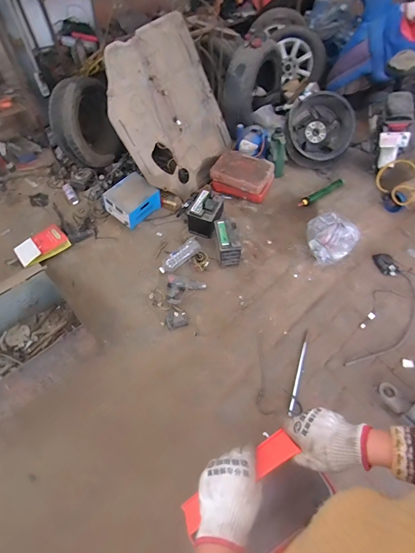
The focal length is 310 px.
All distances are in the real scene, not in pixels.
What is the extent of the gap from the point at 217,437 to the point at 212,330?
1.668ft

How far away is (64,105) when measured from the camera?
70.48 inches

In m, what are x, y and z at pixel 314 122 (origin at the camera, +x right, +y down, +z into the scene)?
(0.716, -1.034, 2.057)

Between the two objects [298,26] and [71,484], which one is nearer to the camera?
[71,484]

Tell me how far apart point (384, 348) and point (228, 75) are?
6.243ft

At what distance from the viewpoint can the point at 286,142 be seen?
6.747 feet

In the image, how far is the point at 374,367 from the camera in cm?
156.3

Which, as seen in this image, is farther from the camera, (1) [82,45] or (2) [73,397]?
(1) [82,45]

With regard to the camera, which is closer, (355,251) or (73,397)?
(73,397)

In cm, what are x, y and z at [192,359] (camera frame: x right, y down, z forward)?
(-7.7, 42.8, 158.4)

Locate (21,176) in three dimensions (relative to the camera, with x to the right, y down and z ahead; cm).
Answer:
(-129.6, -70.0, 214.5)

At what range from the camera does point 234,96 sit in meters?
1.928

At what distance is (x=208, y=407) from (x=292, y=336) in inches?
22.17

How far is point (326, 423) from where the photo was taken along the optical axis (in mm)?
498

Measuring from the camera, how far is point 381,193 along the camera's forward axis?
2.002 m

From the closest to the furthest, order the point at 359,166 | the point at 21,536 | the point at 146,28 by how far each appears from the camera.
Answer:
the point at 21,536 < the point at 146,28 < the point at 359,166

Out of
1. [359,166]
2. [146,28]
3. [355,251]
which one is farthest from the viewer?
[359,166]

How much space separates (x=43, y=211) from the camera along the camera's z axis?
201.4cm

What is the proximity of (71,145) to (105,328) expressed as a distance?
1.194 m

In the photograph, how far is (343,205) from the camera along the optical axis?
207.0 centimetres

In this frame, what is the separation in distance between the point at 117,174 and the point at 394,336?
2008 mm

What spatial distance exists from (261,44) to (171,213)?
1.121m

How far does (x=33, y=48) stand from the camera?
2.000 meters
